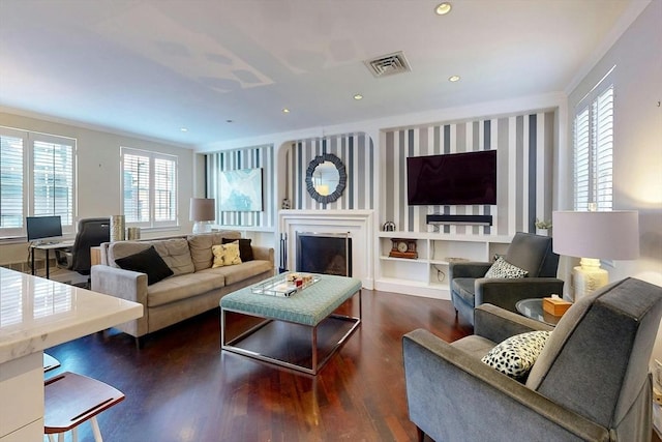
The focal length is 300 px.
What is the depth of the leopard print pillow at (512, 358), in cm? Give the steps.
Edges: (545, 330), (515, 379)
Actual size ≈ 24.3 cm
Size in the image = √((545 - 515)² + (379 - 330)²) = 57 px
Depth = focal length × actual size / size in the image = 300 × 24.3 / 57 = 127.9 cm
